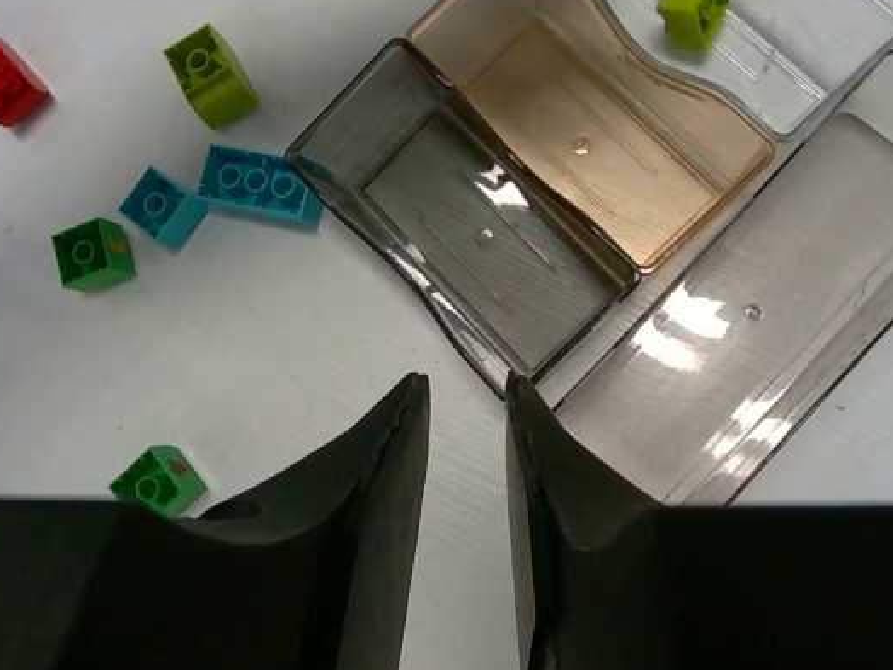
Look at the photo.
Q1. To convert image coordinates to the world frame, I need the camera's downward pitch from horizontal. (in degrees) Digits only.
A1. 77

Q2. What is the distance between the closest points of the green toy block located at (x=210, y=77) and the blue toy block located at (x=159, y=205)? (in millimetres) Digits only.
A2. 38

